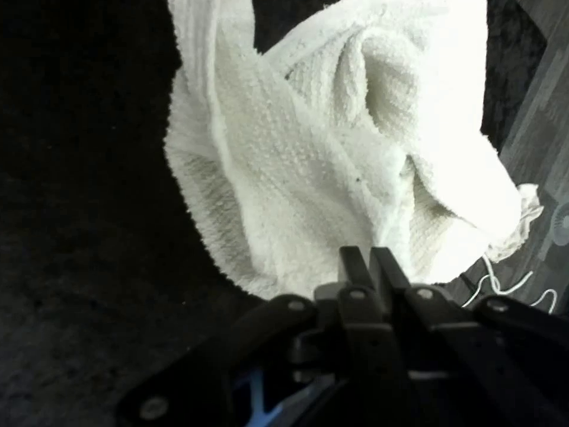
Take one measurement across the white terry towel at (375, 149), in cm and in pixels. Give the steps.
Physical span ~ 18.2 cm
Endpoints: (165, 149), (493, 149)
Span in pixels = 493 - 165 = 328 px
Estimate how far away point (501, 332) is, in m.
0.114
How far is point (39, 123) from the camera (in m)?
0.192
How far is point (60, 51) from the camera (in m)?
0.190
